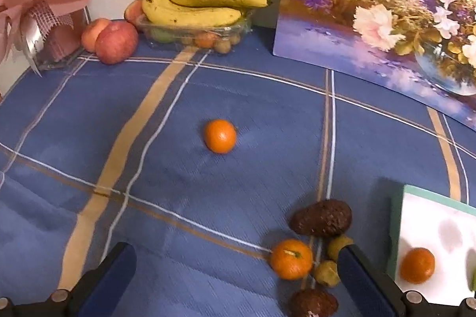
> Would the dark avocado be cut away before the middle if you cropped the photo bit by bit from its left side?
no
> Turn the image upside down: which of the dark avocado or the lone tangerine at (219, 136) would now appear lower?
the lone tangerine
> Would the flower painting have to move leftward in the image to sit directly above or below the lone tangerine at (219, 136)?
yes
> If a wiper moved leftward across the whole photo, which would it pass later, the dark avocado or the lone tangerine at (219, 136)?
the lone tangerine
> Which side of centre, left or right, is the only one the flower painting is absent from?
left
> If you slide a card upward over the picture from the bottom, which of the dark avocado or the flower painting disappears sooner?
the dark avocado
